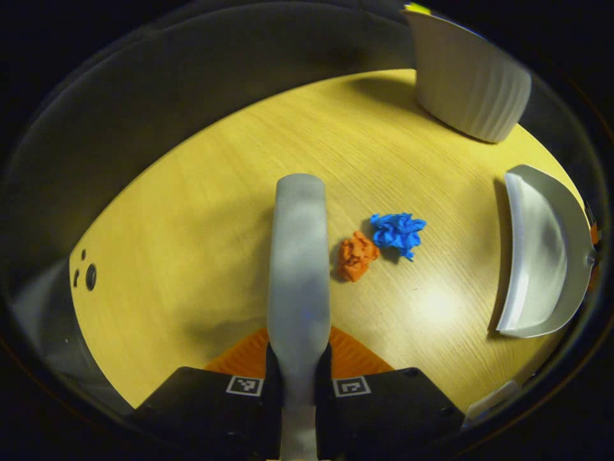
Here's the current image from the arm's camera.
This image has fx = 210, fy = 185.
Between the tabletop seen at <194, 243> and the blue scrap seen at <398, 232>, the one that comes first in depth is the blue scrap.
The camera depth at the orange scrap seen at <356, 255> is 15.2 cm.
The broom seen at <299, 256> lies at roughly 12.6 cm from the camera.
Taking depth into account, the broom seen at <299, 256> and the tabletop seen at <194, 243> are 12.9 cm apart.
